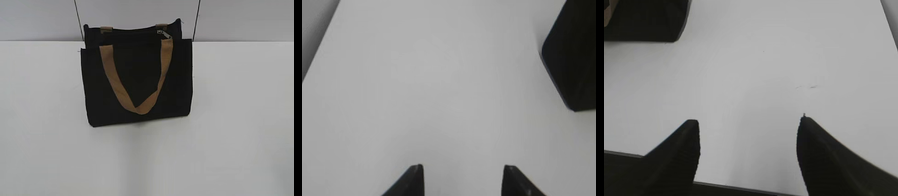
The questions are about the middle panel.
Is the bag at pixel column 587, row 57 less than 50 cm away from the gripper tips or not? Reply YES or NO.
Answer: YES.
